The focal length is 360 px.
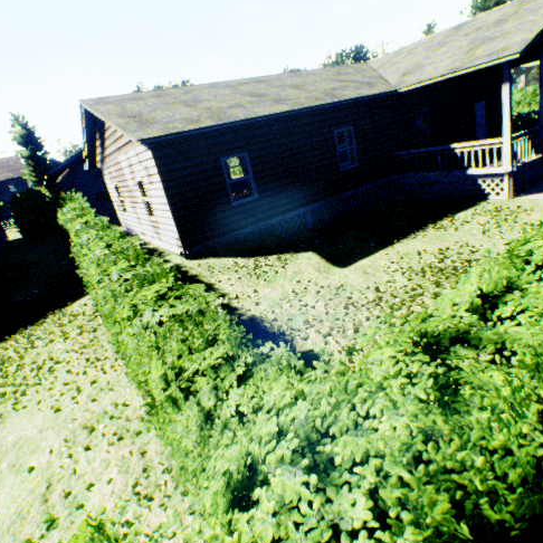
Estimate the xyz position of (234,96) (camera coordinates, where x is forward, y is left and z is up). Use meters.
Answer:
(13.29, 1.40, 6.58)

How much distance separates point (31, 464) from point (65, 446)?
0.49 m

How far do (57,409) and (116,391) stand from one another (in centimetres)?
98

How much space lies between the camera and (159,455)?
5055mm

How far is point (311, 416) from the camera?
2.26 metres

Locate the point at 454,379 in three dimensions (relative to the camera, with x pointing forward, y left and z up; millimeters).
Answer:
(2561, -1315, -770)

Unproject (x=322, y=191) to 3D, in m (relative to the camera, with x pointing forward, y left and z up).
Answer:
(14.04, -2.02, 3.19)

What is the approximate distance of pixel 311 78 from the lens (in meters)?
16.3

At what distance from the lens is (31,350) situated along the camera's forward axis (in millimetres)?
8254

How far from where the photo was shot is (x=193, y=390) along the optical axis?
13.1 ft

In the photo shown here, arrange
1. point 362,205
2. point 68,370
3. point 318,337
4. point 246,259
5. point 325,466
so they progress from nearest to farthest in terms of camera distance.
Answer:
point 325,466, point 318,337, point 68,370, point 246,259, point 362,205

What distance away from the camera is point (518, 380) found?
2252 millimetres

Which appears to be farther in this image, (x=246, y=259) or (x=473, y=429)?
(x=246, y=259)

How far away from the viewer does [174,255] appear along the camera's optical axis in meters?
12.3

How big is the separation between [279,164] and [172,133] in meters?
4.48

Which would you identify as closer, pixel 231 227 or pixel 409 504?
pixel 409 504

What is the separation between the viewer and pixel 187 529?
396cm

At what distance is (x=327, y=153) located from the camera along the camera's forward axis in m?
13.9

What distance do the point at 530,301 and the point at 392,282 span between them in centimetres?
526

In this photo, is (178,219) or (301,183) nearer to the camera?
(178,219)

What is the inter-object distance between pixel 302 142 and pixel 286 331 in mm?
8404

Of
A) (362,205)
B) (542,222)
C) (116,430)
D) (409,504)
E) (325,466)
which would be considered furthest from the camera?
(362,205)

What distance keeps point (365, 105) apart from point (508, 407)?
48.5ft
